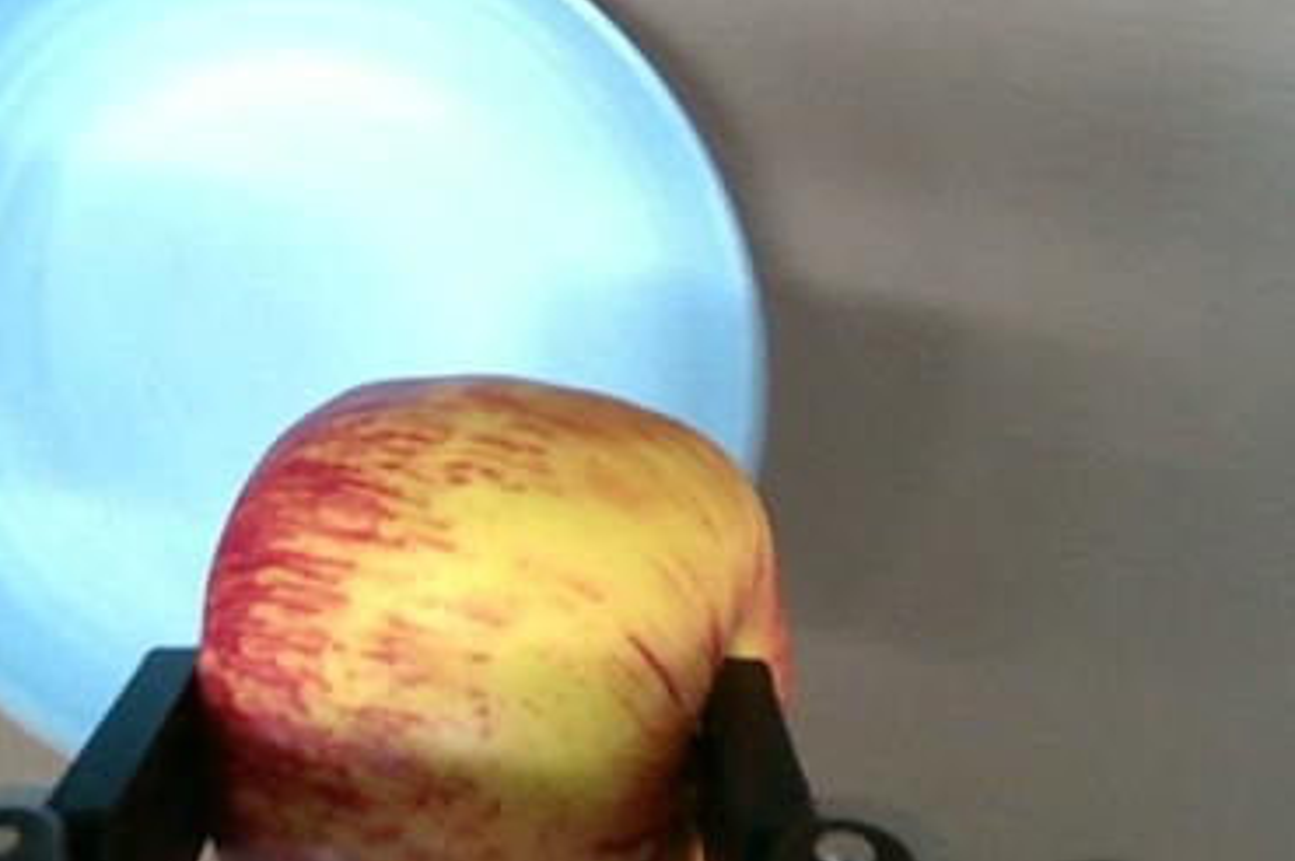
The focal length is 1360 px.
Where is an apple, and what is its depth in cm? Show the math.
Location: (484, 586)
Opposite edges: (204, 633), (688, 763)
Span in pixels = sqrt((688 - 204)**2 + (763 - 633)**2) = 501 px
Actual span ~ 5.3 cm
Distance = focal length * actual span / span in pixels = 1360 * 5.3 / 501 = 14.4 cm
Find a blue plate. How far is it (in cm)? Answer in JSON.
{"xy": [236, 148], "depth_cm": 28.7}
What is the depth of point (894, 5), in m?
0.278
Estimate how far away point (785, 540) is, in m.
0.301
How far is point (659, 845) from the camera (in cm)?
13.9
